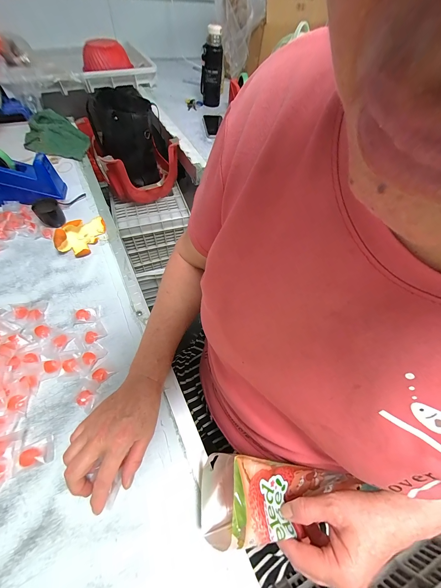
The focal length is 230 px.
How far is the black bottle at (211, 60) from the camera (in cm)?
88.0
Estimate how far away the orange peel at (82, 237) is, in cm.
51.3
